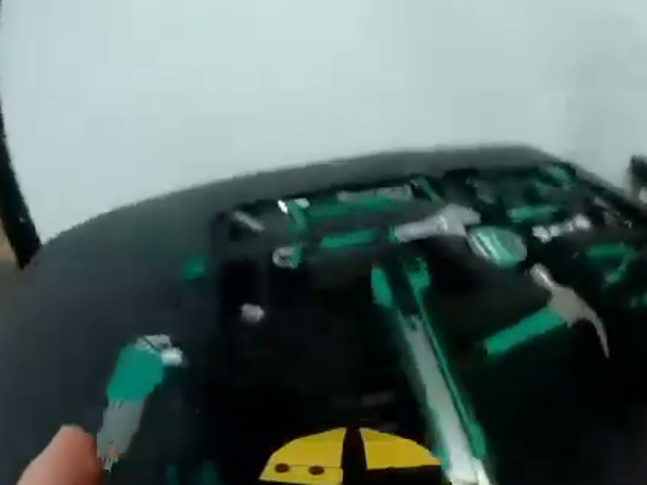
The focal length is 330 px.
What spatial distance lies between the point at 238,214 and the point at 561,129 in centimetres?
90.9

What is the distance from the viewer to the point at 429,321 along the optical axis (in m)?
0.193

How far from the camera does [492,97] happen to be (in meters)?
0.648

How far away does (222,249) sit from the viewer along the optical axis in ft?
0.992

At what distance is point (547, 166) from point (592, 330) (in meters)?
0.395

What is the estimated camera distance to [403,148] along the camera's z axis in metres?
0.676

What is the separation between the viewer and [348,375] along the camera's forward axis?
16.8 cm

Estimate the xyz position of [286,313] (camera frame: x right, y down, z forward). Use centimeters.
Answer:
(-2.6, 4.8, 21.8)

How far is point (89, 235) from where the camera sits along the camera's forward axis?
18.81 inches

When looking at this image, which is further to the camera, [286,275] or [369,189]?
[369,189]

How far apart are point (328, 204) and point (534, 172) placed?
34.6 cm

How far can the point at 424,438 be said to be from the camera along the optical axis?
0.414ft

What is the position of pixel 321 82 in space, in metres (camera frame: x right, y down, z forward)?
(-0.010, -0.309, 0.573)

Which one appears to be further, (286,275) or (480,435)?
(286,275)

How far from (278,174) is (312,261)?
360 mm

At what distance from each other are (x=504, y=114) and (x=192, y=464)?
0.869 metres

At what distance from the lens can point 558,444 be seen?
10.5 centimetres

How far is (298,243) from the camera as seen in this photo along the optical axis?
0.968 feet

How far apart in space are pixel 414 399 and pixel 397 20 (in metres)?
0.660

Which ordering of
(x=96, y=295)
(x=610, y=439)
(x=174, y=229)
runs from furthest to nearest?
(x=174, y=229) > (x=96, y=295) > (x=610, y=439)

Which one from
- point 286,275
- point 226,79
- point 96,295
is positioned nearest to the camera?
point 286,275

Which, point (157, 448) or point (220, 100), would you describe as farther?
point (220, 100)

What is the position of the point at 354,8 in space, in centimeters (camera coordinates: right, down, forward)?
(4.1, -45.4, 50.5)
